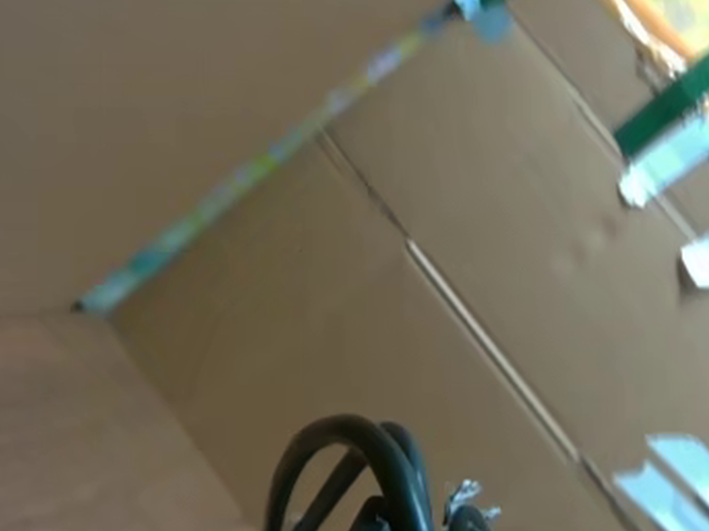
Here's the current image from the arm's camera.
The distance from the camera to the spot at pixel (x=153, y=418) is 0.99 m.
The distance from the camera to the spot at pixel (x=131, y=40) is 0.65 m.
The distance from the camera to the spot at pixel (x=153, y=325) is 1.05 m.
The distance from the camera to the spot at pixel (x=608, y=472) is 0.87 m.
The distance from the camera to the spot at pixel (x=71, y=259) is 0.91 m.
